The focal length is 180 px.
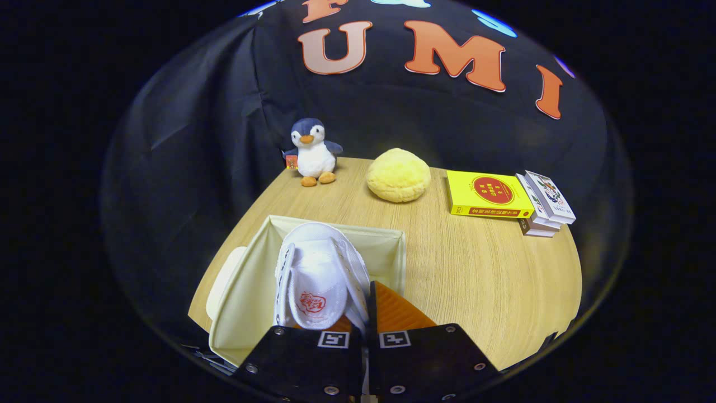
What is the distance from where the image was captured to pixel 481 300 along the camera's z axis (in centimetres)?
27.5

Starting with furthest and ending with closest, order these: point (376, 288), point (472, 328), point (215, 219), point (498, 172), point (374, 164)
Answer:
1. point (215, 219)
2. point (498, 172)
3. point (374, 164)
4. point (472, 328)
5. point (376, 288)

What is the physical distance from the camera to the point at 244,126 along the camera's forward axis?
0.665 m

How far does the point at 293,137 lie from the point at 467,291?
62.2cm

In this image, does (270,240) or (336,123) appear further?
(336,123)

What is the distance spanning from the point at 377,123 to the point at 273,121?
53.1 centimetres

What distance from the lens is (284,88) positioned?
61.2cm

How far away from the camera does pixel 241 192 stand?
84.5 cm

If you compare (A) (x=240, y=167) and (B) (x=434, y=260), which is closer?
(B) (x=434, y=260)

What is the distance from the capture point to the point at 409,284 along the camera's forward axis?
0.326 meters

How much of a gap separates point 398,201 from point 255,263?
373mm

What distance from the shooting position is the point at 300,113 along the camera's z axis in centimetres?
71.1

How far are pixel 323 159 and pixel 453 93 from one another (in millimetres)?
524

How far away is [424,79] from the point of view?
1.484 feet

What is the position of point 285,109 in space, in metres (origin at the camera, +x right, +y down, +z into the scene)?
(-0.379, -0.549, 0.704)

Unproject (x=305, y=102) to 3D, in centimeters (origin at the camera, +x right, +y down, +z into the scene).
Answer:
(-26.0, -54.4, 65.8)

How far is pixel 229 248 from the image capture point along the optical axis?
1.226 feet
